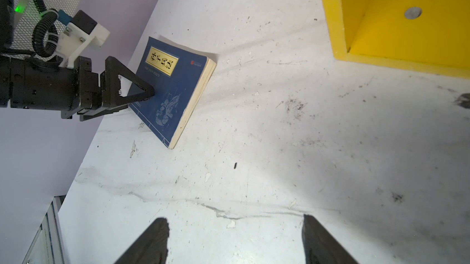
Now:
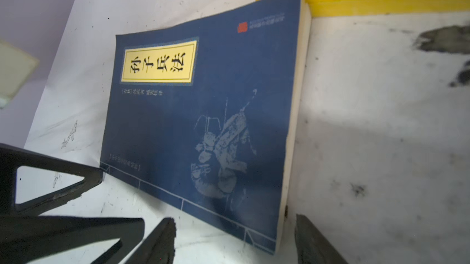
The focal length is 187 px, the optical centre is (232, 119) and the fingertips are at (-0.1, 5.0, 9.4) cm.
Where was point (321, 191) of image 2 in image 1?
[367, 194]
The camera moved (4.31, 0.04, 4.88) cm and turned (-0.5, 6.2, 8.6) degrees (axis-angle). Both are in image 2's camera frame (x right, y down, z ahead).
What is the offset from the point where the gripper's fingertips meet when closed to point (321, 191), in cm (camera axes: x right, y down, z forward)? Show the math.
In image 1: (367, 194)
Lens distortion: small
Without the rotation = (367, 194) rotated by (0.5, -6.2, -8.6) degrees = (347, 169)
Shift in x = 347 - 321 = 26 px
Pixels from centre = 347 - 232 = 115 px
Depth = (focal length * move right - pixels from centre * move ahead) / shift = (187 * 4.31 - 115 * 4.88) / 26 = (805.97 - 561.2) / 26 = 244.77 / 26 = 9.4 cm
Right of the camera ~ 4.5 cm
Down from the camera ~ 3.4 cm
Offset = (right, down, depth) - fingertips = (4.5, 3.4, 9.4) - (-0.1, 5.0, 9.4) = (4.6, -1.6, 0.0) cm
Between the fingers? maybe
